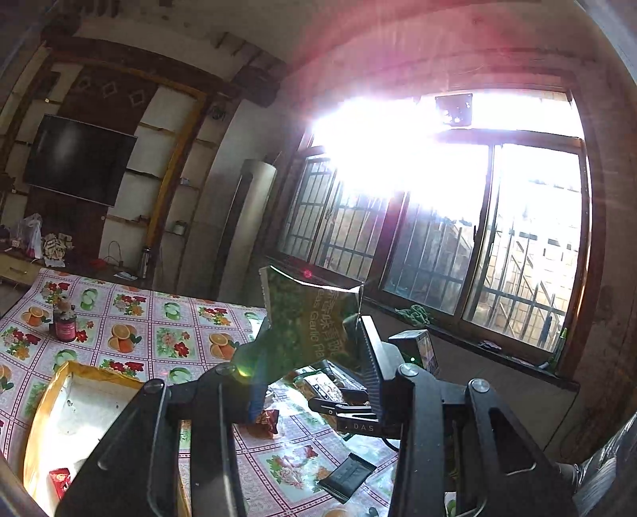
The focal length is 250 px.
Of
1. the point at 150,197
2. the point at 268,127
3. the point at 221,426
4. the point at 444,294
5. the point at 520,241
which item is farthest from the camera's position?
the point at 268,127

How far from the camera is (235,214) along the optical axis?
7.021 ft

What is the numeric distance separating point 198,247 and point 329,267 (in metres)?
1.267

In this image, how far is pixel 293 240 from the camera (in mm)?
2465

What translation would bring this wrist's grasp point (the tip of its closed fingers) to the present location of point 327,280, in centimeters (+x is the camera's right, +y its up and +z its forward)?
(8.3, -9.4, 165.3)

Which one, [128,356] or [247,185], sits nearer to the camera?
[128,356]

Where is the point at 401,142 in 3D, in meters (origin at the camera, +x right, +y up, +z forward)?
(0.635, 0.893, 1.591)

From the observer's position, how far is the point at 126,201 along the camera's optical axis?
175.1cm

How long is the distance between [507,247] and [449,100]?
1.122m

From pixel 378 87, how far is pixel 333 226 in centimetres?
134.1

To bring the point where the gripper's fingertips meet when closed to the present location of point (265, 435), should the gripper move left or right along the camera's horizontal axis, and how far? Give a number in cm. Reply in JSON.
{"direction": "left", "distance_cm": 8.1}

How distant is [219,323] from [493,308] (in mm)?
1264

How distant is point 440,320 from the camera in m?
1.151

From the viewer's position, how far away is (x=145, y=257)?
1.818m

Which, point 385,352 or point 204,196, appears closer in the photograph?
point 385,352

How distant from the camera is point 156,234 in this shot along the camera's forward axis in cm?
197.0

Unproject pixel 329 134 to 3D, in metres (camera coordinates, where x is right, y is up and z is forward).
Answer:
(0.132, 1.307, 2.255)

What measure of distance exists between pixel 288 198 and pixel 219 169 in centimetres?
77.5

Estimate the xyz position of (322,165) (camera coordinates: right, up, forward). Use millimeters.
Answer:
(66, 968, 2320)

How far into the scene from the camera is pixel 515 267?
38.51 inches

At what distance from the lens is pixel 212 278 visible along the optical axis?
218.3cm

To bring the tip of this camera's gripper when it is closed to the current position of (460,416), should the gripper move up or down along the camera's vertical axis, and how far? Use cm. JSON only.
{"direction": "down", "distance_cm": 1.7}

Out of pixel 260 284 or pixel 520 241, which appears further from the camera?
pixel 260 284

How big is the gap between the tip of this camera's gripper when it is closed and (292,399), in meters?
0.404

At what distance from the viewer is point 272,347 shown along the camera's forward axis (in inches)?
3.85

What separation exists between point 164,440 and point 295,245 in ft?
7.861

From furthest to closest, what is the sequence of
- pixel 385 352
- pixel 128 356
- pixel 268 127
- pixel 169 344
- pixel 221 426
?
1. pixel 268 127
2. pixel 169 344
3. pixel 128 356
4. pixel 385 352
5. pixel 221 426
